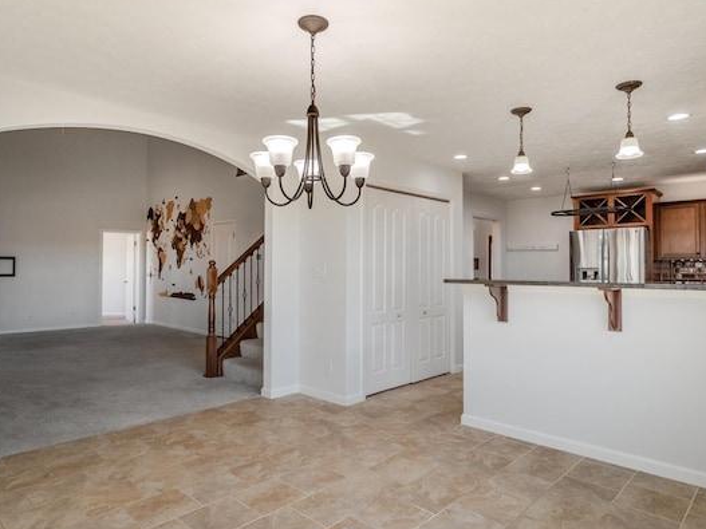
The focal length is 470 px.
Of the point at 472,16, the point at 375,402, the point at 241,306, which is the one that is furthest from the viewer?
the point at 241,306

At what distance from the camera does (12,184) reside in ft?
29.2

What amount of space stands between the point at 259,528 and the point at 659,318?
9.07ft

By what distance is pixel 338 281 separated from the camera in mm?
4683

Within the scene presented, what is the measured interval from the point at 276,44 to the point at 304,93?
28.9 inches

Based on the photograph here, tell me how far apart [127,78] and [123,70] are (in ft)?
0.43

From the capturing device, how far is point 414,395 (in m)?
4.92

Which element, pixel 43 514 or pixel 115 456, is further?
pixel 115 456

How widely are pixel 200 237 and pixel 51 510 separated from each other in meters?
6.95

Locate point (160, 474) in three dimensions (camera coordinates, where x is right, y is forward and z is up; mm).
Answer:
(-1245, 3023, -1358)

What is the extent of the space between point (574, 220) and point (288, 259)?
188 inches

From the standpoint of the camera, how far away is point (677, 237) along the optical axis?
6509 mm

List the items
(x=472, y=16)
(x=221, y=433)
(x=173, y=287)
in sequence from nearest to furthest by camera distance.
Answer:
(x=472, y=16), (x=221, y=433), (x=173, y=287)

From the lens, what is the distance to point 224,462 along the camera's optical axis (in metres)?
3.22

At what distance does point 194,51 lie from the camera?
2.76m

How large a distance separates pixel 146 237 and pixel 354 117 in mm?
8222

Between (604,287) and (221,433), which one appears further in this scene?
(221,433)

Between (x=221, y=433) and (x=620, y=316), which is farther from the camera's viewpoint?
(x=221, y=433)

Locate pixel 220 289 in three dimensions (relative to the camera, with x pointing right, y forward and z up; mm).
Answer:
(-2401, 8513, -462)

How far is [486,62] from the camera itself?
2.91 metres

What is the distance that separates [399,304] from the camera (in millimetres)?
5247

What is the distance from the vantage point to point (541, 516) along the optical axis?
2509 mm

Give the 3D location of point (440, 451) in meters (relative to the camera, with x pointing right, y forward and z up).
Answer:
(0.63, 3.40, -1.37)
